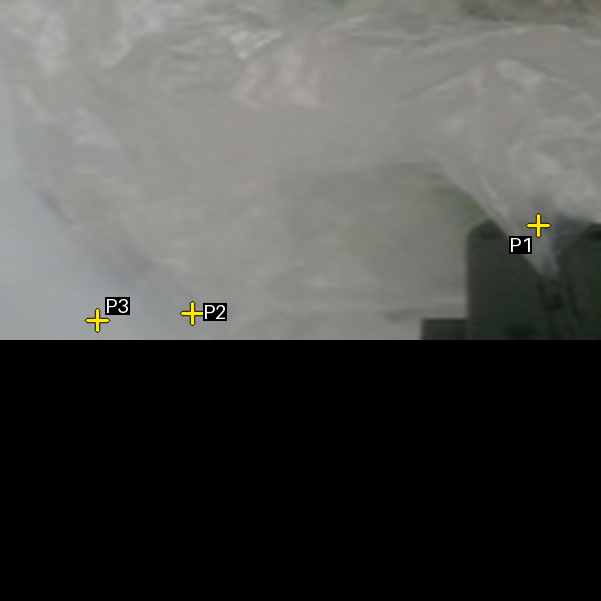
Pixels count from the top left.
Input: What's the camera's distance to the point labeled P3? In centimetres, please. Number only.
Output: 22.5
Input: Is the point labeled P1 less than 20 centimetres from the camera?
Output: yep
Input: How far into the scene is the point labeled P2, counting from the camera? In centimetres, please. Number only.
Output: 21.8
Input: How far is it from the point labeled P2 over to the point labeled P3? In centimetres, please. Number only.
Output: 2.7
